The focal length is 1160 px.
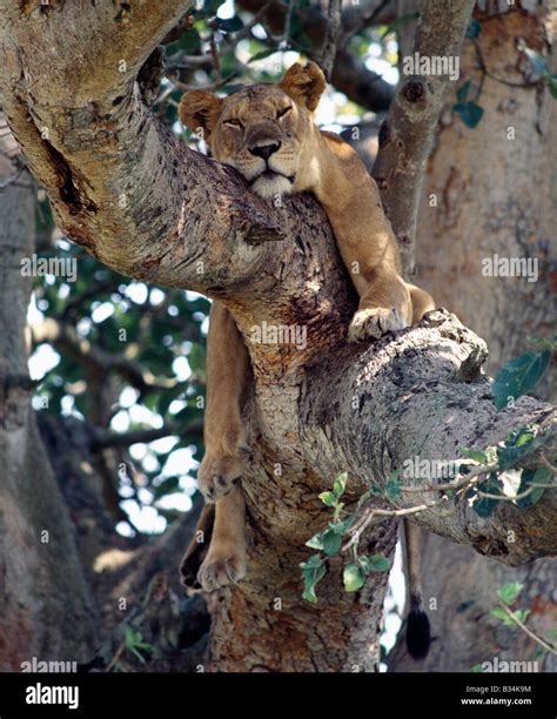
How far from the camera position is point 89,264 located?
262 inches

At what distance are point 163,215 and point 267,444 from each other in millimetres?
1202

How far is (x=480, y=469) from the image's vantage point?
2320mm

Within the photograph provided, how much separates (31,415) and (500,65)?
2.80 metres

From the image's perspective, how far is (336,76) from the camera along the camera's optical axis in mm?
6648

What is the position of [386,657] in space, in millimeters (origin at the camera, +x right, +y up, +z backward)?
(497, -1378, -5359)

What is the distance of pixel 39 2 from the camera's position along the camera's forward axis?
2.45 m

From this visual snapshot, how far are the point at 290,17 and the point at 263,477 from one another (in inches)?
101

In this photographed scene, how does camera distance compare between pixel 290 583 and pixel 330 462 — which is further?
pixel 290 583

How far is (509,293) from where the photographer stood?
5438 millimetres

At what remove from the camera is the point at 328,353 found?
12.4 feet

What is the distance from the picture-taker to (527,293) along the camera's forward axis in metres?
5.42

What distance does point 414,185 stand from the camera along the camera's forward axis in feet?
14.5

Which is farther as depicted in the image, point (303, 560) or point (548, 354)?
point (303, 560)

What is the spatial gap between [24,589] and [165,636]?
0.64 metres

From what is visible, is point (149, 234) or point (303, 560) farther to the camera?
point (303, 560)

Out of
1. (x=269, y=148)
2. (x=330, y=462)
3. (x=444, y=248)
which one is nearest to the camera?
(x=330, y=462)

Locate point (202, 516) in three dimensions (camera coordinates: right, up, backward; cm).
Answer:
(-32, -66, -485)

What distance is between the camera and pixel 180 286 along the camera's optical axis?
327cm

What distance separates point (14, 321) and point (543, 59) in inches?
107

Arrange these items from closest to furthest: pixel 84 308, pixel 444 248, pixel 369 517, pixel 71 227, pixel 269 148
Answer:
pixel 369 517
pixel 71 227
pixel 269 148
pixel 444 248
pixel 84 308

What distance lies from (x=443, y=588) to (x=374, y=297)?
5.78 ft

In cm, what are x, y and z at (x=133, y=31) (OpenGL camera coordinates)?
(-30, 69, -243)
